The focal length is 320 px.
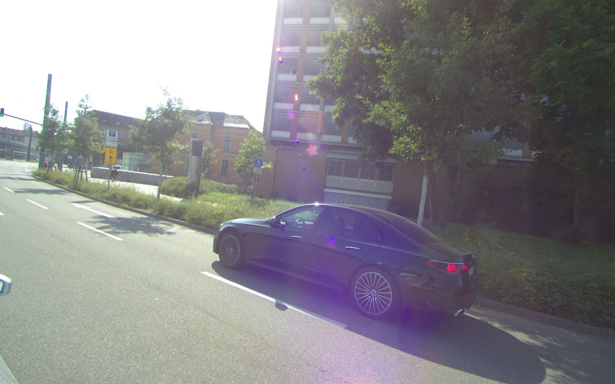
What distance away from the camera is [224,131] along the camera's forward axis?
56695 millimetres

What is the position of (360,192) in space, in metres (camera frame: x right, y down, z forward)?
(4.37, -0.63, 26.84)

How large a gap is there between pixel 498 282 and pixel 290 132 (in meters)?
37.5

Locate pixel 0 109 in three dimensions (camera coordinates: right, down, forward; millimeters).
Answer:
(-31258, -8911, 32067)

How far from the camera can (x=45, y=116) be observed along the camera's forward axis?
1130 inches

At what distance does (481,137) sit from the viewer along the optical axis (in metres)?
5.86

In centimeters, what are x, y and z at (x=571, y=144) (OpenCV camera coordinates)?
(782, -160, 940)

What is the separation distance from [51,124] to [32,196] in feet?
62.7

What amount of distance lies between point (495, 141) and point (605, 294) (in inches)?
116

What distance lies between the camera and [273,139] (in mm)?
41681

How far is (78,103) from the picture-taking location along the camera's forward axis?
21.1m

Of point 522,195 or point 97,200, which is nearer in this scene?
point 97,200

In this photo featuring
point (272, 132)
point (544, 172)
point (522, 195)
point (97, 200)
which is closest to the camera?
point (544, 172)

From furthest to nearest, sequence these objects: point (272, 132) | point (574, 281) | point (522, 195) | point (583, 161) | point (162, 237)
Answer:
1. point (272, 132)
2. point (522, 195)
3. point (583, 161)
4. point (162, 237)
5. point (574, 281)

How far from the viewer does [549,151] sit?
9.88 m

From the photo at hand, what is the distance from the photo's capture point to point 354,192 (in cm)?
2698

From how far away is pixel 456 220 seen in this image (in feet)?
75.3

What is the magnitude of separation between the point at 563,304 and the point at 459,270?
2728mm

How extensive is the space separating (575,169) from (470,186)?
50.0 feet

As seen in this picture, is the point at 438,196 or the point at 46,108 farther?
the point at 46,108

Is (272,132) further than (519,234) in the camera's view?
Yes

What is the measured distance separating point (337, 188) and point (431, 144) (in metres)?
20.3

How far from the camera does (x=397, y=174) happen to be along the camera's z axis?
25.8 meters
